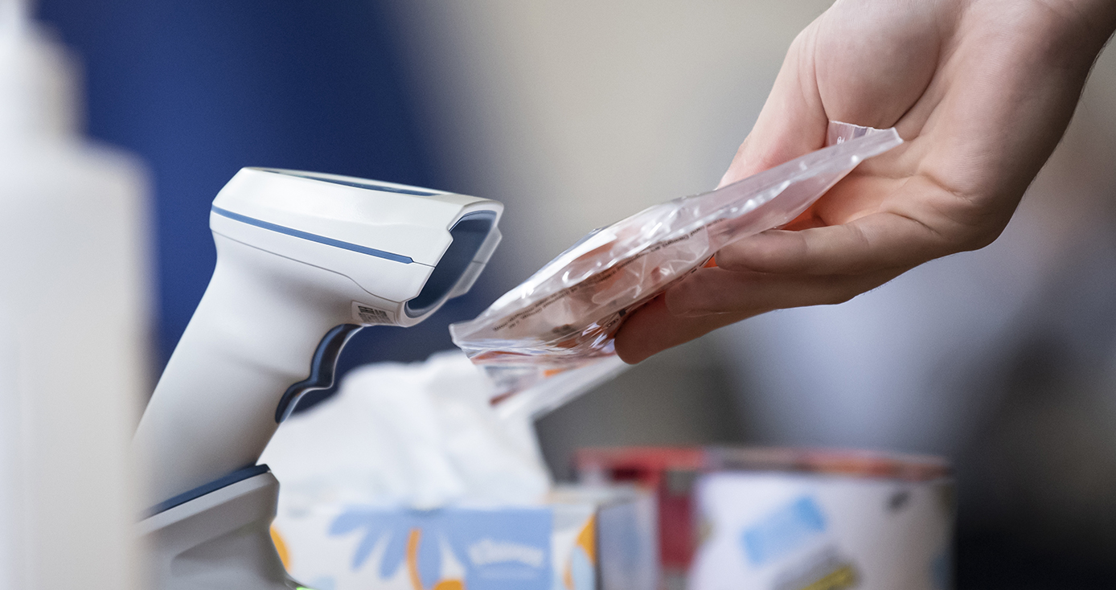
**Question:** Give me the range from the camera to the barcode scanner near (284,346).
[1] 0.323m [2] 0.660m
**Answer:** 1

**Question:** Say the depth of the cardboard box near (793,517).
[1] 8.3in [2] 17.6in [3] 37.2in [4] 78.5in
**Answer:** 2

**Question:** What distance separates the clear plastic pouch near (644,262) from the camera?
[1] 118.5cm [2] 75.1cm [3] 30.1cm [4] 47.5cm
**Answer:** 3

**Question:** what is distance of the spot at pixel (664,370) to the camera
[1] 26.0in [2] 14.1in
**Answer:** 1

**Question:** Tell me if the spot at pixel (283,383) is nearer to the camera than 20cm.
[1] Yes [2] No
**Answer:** 2

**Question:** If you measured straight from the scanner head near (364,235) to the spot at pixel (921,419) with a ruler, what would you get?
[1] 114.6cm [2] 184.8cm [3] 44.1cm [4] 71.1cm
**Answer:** 3

